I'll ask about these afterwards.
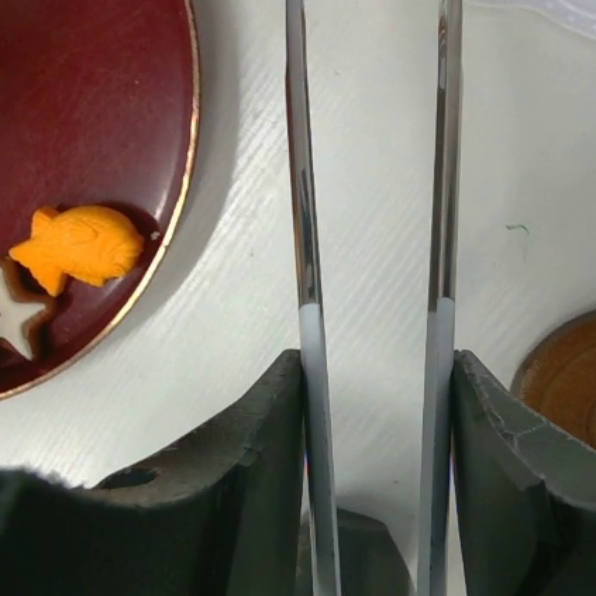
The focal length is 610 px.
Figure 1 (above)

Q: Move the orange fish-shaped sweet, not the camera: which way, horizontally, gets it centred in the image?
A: right
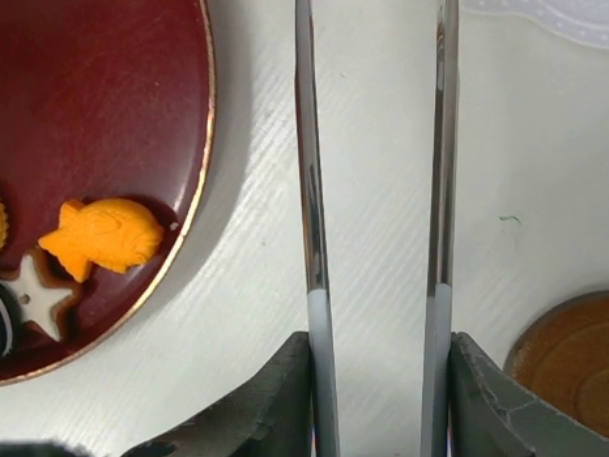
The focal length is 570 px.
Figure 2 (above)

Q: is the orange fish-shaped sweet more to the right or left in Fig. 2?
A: left
